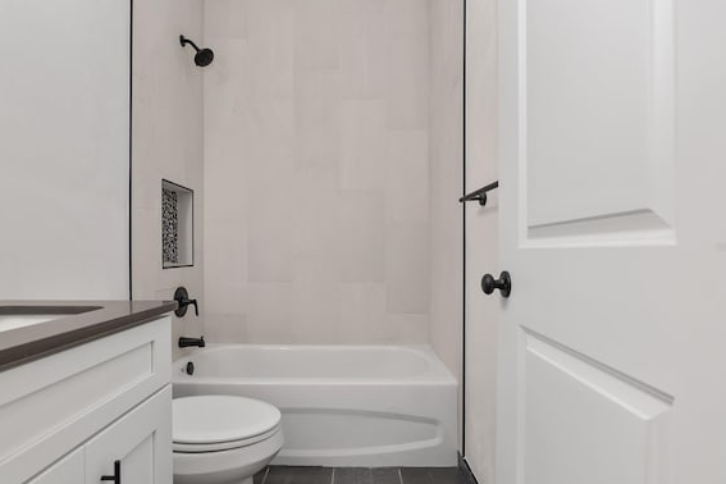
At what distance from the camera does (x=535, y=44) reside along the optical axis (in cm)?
83

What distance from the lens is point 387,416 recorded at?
2125 millimetres

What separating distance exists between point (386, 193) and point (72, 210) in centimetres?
178

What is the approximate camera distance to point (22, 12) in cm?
127

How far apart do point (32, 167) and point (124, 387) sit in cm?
85

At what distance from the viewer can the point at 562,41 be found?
727 mm

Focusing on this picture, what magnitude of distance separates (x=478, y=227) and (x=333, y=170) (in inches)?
49.8

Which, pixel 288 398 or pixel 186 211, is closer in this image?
pixel 288 398

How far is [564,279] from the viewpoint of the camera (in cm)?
70

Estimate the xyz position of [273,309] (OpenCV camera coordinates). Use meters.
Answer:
(-0.56, 0.42, 2.84)

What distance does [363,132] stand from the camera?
2.87 metres

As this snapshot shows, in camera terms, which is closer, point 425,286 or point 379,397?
point 379,397

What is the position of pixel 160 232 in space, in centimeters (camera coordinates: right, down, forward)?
(-97, -5, 219)

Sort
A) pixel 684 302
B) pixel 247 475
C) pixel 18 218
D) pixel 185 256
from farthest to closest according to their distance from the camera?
1. pixel 185 256
2. pixel 247 475
3. pixel 18 218
4. pixel 684 302

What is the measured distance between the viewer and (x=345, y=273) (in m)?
2.86

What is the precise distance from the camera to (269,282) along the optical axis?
2.84 metres

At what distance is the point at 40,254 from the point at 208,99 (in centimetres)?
175

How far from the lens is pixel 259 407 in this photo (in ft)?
5.47

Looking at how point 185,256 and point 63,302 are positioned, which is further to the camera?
point 185,256

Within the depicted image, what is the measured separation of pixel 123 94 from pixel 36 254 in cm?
83

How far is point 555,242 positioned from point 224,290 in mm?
2403

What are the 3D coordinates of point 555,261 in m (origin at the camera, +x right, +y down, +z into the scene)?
(0.30, 0.03, 0.73)

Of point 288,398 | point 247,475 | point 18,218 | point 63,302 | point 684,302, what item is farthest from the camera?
point 288,398
